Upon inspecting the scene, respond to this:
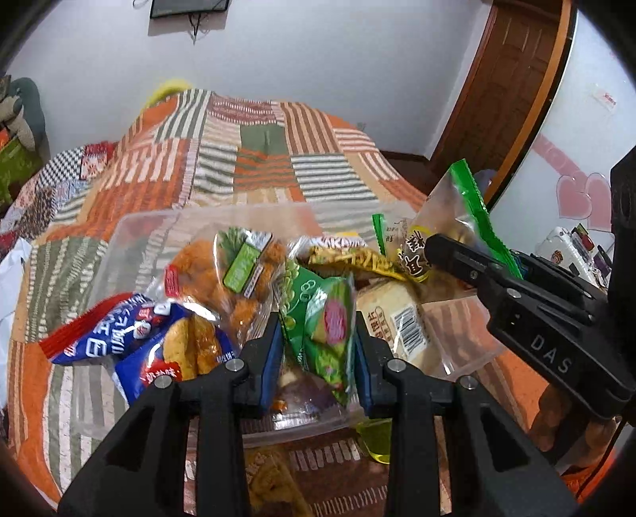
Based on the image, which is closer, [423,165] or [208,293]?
[208,293]

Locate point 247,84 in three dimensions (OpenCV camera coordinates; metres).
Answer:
(-0.403, -0.974, 1.092)

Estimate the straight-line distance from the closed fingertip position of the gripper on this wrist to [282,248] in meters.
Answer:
0.05

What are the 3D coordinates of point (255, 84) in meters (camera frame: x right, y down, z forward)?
(-0.362, -0.984, 1.104)

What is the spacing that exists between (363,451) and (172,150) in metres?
0.49

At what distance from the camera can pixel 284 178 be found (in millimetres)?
431

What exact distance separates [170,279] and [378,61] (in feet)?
5.81

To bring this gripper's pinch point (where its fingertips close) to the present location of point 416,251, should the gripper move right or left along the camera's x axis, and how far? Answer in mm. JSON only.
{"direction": "right", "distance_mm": 63}

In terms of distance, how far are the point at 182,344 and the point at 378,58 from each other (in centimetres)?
179.6

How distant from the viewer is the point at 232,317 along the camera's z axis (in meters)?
0.12

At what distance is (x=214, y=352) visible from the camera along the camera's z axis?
103mm

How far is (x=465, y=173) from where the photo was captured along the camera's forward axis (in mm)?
117

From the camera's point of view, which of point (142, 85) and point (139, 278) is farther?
point (142, 85)

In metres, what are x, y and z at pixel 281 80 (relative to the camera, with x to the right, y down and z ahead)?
(-0.218, -1.030, 1.146)

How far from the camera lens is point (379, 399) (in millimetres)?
65

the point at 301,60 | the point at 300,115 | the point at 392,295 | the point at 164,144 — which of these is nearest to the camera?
the point at 392,295

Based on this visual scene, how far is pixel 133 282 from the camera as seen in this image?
179 mm

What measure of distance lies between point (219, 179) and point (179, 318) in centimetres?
35.8

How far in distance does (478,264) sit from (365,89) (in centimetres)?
173.0

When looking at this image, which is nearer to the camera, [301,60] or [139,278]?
[139,278]

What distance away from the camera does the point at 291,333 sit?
102 mm

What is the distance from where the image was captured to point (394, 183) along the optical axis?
454mm

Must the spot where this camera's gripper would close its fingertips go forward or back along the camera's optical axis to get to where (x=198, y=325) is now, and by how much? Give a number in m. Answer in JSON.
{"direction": "back", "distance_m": 0.029}

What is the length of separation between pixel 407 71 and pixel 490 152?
87.6 cm

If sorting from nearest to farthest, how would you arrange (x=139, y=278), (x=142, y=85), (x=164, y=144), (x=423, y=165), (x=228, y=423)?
(x=228, y=423) → (x=139, y=278) → (x=164, y=144) → (x=142, y=85) → (x=423, y=165)

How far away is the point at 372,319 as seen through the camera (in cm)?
13.7

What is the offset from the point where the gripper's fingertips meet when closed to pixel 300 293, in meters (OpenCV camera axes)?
(-0.008, -0.019, -0.025)
